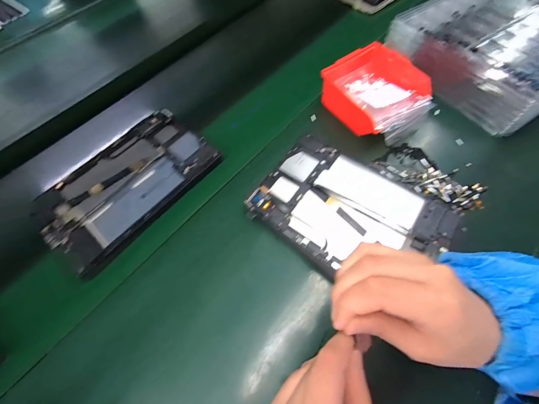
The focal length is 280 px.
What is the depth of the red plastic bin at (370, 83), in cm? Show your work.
Endpoints: (330, 113), (415, 67)
True span: about 16.0 cm
Span in pixels = sqrt((415 - 330)^2 + (113 - 67)^2) = 97 px
Distance = focal length * true span / span in pixels = 280 * 16.0 / 97 = 46.2 cm
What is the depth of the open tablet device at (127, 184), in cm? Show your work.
Endpoints: (51, 249), (186, 128)
True span: about 26.8 cm
Span in pixels = sqrt((186 - 51)^2 + (249 - 128)^2) = 181 px
Distance = focal length * true span / span in pixels = 280 * 26.8 / 181 = 41.5 cm
